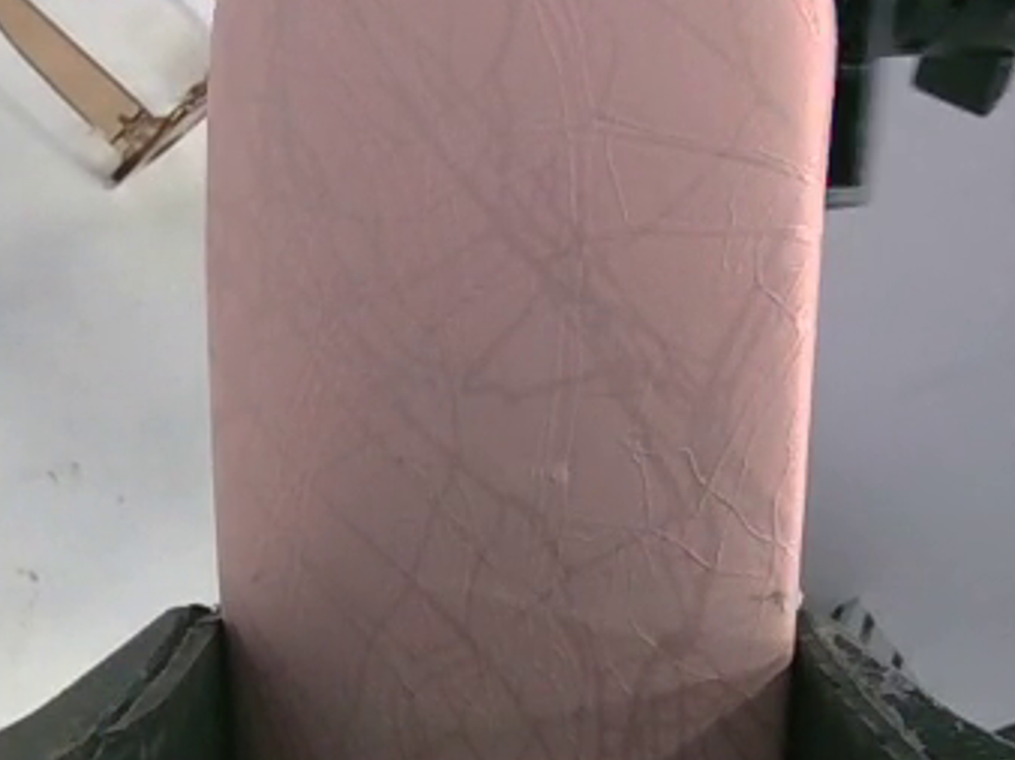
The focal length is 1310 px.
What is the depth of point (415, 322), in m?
0.113
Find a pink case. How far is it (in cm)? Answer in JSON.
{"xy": [521, 97], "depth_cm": 10.9}
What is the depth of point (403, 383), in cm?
11.4
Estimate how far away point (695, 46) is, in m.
0.111
